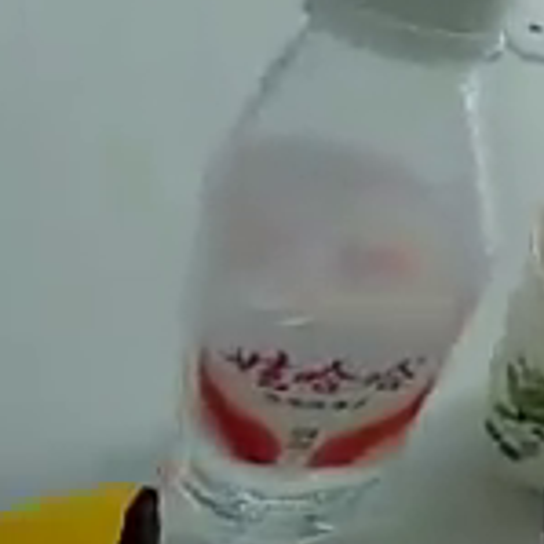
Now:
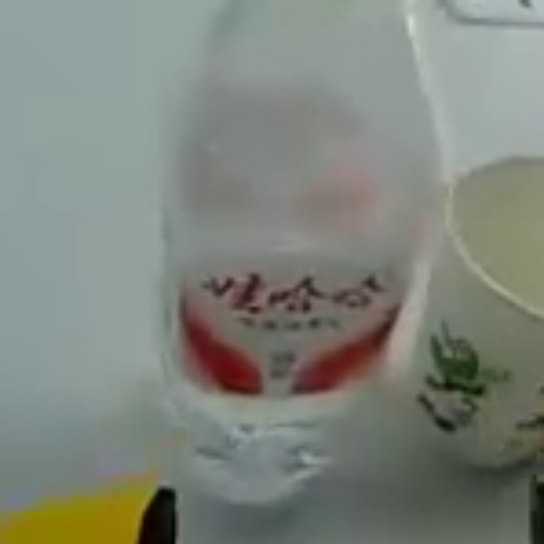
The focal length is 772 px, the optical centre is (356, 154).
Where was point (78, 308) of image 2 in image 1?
[145, 318]
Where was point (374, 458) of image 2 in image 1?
[434, 481]
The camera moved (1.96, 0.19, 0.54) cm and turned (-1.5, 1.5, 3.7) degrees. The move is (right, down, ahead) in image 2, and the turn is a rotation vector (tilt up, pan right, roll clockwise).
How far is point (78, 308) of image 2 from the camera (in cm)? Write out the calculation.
In image 1: (145, 318)
Lens distortion: too large to triangulate
Depth by eye ≈ 24.6 cm
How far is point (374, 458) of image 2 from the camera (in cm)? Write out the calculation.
In image 1: (434, 481)
Lens distortion: too large to triangulate
Depth by eye ≈ 22.5 cm
